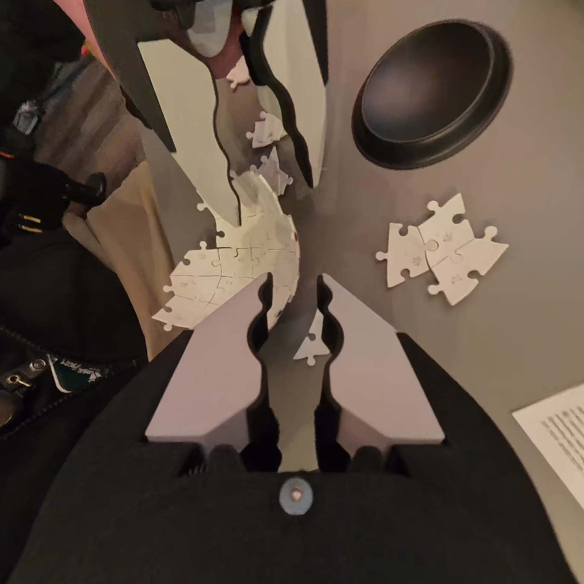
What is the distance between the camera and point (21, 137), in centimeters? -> about 237.5 cm
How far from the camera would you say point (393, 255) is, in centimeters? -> about 17.7 cm
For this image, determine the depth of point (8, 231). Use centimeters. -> about 43.8 cm
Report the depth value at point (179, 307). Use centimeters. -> about 21.3 cm
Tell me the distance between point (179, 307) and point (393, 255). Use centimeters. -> about 15.8 cm
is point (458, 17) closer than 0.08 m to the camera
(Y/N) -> N
